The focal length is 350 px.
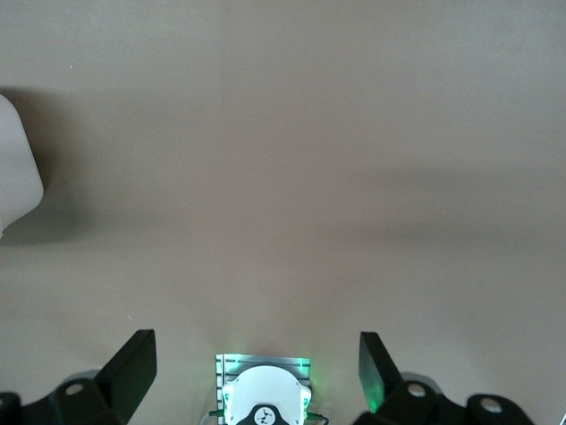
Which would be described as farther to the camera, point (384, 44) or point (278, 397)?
point (278, 397)

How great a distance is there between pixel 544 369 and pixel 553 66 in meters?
0.594

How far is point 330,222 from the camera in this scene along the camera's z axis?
593 mm

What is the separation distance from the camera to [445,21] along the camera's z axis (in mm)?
478

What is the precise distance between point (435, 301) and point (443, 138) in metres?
0.306

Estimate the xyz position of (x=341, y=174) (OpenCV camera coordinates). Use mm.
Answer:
(94, -61, 562)

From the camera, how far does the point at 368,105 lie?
521mm

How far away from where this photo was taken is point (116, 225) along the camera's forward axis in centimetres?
60.3

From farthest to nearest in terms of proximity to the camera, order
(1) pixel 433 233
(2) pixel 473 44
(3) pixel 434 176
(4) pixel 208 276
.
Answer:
(4) pixel 208 276 > (1) pixel 433 233 > (3) pixel 434 176 > (2) pixel 473 44

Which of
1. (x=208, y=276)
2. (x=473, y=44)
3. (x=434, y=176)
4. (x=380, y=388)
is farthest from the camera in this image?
(x=208, y=276)

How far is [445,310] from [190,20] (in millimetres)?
657

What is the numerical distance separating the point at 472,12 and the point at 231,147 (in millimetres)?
392

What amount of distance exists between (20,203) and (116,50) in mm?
270

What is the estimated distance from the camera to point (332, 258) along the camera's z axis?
0.618 metres

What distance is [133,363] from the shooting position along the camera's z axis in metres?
0.127

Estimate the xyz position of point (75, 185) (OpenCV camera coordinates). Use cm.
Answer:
(-34.7, -4.5, 57.7)

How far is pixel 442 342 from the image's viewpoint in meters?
0.683

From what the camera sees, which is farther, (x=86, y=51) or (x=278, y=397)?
(x=278, y=397)

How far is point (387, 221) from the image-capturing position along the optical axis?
590 millimetres

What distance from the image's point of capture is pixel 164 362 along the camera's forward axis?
71.6 centimetres

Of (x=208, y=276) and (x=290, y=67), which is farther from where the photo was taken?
(x=208, y=276)

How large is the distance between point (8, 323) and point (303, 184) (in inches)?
25.55

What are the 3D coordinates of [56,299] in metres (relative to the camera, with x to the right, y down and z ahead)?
(-0.436, 0.167, 0.662)
